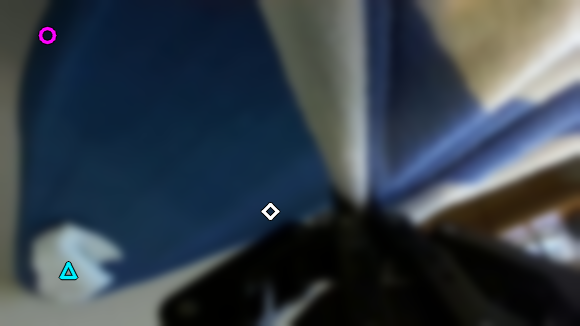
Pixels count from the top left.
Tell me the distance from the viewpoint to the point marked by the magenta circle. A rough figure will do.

around 27 centimetres

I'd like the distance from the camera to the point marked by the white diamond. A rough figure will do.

around 45 centimetres

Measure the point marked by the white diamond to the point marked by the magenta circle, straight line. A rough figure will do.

around 30 centimetres

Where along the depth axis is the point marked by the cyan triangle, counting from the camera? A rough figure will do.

around 50 centimetres

